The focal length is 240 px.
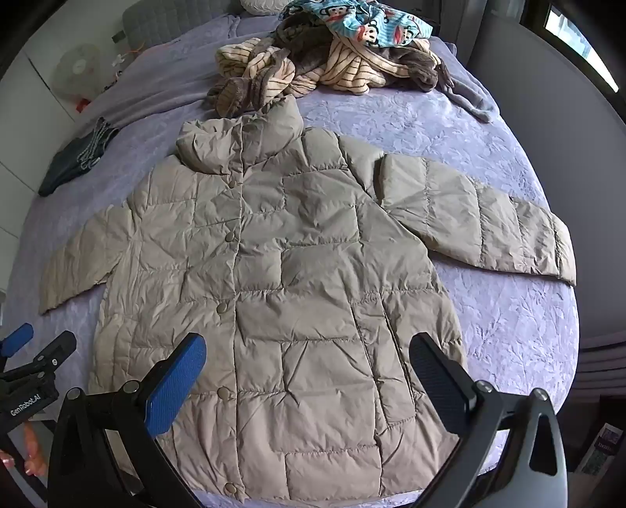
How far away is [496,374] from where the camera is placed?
229mm

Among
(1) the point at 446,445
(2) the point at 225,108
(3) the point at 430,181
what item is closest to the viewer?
(1) the point at 446,445

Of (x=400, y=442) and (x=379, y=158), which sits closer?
(x=400, y=442)

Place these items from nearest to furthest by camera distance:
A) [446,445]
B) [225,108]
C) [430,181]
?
[446,445] → [430,181] → [225,108]

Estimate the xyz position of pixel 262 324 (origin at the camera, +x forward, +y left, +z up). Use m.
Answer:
(0.260, 0.051, -0.067)

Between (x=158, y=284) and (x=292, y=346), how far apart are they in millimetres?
211

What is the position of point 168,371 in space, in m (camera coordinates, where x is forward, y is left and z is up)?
(0.076, 0.056, -0.043)

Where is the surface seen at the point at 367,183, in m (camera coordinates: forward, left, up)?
(0.306, -0.081, 0.110)

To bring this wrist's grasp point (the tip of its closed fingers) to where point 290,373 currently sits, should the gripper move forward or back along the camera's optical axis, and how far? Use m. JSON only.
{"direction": "forward", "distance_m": 0.104}

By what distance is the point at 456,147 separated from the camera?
14.10 inches

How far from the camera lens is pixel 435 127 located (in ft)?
1.238

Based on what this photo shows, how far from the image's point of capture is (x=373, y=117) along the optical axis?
1.293 ft

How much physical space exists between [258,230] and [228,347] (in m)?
0.154

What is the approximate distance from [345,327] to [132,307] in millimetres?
310

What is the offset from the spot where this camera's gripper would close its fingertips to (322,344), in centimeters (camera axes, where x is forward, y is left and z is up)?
(11.7, -1.4, -4.9)

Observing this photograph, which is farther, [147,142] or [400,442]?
[147,142]

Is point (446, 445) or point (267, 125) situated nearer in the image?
point (446, 445)

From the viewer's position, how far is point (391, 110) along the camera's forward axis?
400mm

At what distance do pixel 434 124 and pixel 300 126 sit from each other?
28.3 cm

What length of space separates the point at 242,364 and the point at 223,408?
0.190 feet

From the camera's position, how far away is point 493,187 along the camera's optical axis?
30.0cm

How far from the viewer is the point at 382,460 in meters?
0.182

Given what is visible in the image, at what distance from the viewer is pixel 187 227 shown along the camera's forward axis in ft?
1.066

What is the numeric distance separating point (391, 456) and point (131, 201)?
55.9 cm

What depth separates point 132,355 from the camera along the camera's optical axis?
256 millimetres

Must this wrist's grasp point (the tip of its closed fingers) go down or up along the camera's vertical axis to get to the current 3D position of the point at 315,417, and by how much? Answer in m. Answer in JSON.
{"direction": "down", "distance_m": 0.120}

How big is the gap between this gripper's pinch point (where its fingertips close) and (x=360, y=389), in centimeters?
14.3
